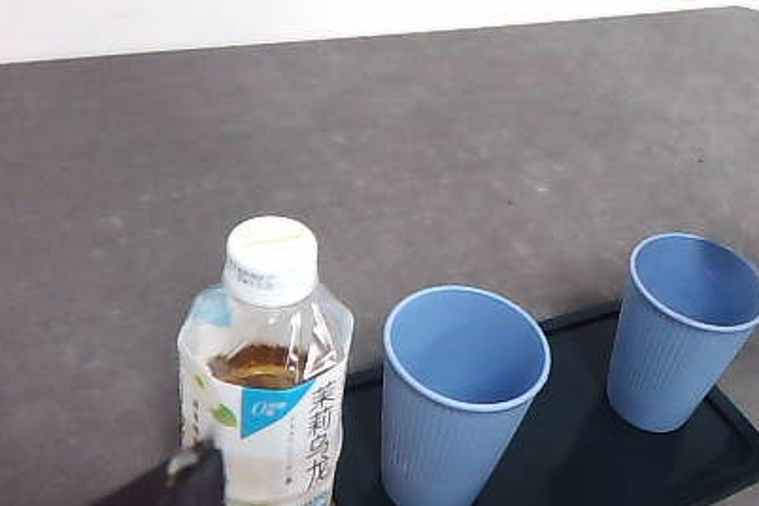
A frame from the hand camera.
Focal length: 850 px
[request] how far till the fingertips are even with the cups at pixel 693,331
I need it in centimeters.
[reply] 32.5
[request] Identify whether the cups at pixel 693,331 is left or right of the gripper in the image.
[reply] right
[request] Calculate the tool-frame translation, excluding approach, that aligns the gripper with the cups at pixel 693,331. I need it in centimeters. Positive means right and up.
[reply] [10.3, -13.6]
